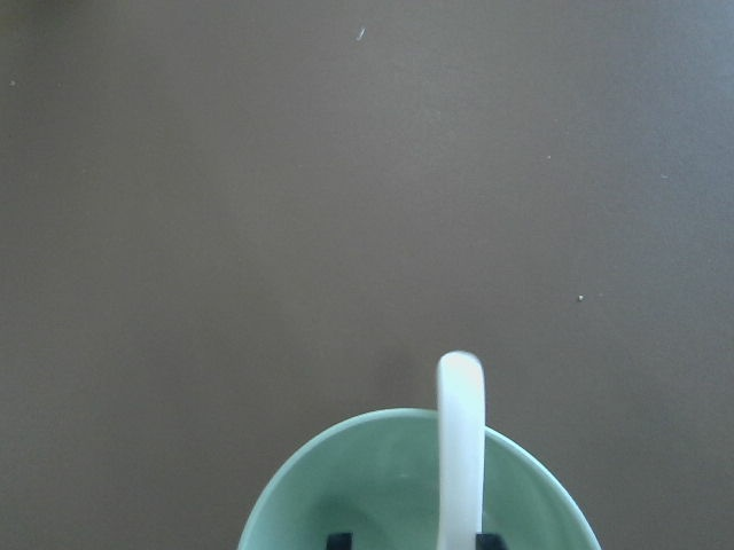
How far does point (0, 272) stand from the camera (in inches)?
12.83

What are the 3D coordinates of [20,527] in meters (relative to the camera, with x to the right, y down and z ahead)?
(-0.180, 0.132, 0.272)

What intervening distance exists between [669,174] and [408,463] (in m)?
0.185

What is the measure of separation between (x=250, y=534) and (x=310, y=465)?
31mm

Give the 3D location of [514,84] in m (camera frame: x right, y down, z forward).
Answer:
(0.080, -0.104, 0.291)

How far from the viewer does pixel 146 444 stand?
10.77 inches

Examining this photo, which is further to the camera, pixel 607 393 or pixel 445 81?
pixel 445 81

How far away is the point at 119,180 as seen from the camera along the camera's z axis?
33.0 centimetres

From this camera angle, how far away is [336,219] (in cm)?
28.9

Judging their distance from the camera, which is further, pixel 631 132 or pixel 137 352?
pixel 137 352

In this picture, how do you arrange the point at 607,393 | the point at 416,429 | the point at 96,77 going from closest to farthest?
the point at 416,429 < the point at 607,393 < the point at 96,77

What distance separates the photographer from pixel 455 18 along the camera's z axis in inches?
12.35

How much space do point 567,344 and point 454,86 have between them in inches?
6.11

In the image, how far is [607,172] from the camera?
264 millimetres

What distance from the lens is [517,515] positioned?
0.207m

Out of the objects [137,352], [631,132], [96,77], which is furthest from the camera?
[96,77]

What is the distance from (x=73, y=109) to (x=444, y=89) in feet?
0.817

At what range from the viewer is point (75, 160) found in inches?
13.49

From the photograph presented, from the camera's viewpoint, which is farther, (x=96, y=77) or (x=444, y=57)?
(x=96, y=77)

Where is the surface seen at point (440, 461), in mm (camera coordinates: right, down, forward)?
(28, 73, 205)

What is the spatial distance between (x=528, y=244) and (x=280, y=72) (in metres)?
0.186

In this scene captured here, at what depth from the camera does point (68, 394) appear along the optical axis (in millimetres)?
293

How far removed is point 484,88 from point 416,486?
0.688 feet
